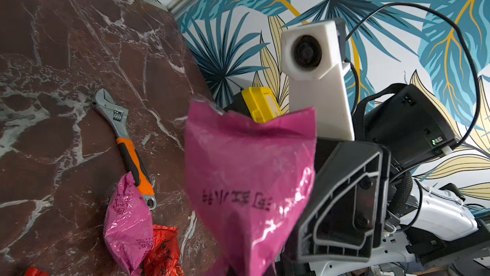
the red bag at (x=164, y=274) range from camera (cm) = 30.9
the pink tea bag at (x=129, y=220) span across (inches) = 2.4
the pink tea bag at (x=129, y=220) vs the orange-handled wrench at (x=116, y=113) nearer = pink tea bag
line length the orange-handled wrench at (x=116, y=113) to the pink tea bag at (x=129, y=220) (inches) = 6.7
